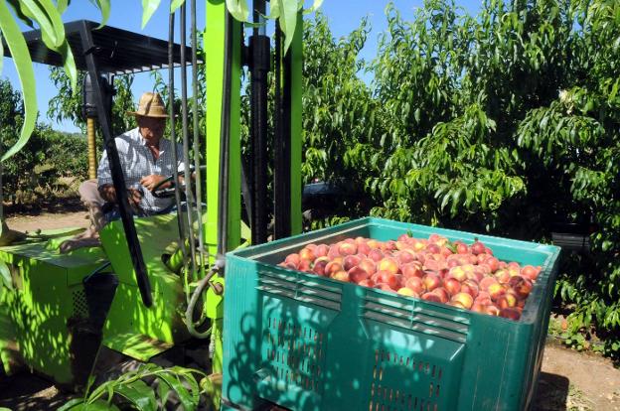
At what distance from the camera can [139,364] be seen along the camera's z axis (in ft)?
7.49

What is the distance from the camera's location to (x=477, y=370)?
1.31 meters

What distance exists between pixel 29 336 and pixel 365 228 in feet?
7.43

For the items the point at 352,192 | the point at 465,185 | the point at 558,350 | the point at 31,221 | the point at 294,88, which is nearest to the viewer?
the point at 294,88

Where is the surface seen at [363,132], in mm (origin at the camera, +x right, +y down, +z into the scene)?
(494, -679, 4512)

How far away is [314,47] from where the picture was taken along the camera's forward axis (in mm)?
5098

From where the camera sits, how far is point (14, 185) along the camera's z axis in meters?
11.8

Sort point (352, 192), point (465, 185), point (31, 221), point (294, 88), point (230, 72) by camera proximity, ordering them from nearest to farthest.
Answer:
1. point (230, 72)
2. point (294, 88)
3. point (465, 185)
4. point (352, 192)
5. point (31, 221)

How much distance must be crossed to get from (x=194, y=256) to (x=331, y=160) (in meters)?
2.65

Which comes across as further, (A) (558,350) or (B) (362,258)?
(A) (558,350)

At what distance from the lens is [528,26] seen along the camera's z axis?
3.79m

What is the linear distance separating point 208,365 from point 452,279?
1615 mm

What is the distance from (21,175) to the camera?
11922mm

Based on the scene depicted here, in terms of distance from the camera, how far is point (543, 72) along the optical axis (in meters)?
3.95

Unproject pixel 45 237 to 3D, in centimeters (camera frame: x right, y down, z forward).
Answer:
(-199, 24, 365)

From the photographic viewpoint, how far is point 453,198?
3457mm

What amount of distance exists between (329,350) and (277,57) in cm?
158

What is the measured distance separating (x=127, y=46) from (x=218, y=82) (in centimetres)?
89

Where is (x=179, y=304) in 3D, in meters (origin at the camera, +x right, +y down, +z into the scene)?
(-0.65, 0.49, 2.40)

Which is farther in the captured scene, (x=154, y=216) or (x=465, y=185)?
(x=465, y=185)

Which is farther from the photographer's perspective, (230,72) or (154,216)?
(154,216)

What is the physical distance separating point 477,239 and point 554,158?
1.87 m

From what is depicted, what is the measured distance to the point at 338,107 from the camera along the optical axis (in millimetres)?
4410
